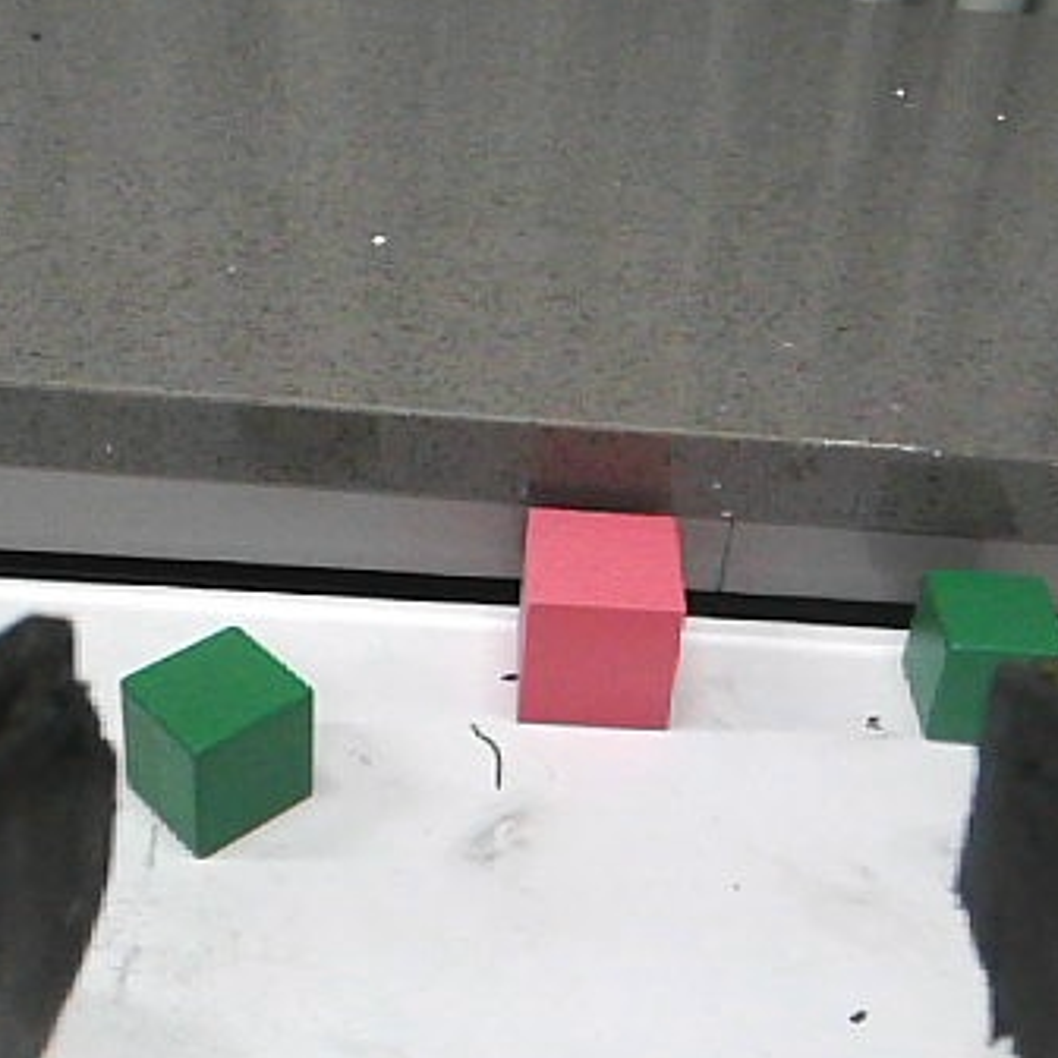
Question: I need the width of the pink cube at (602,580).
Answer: 0.059 m

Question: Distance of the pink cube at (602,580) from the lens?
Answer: 0.584 m

